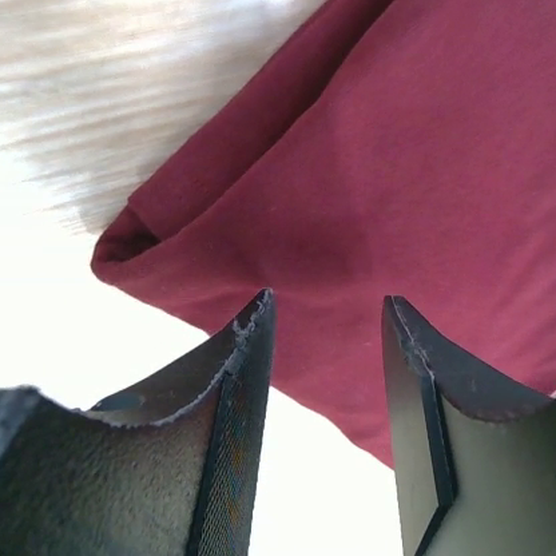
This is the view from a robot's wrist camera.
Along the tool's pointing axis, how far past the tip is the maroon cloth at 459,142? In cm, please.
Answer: 7 cm
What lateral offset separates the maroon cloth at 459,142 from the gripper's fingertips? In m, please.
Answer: Right 0.05 m
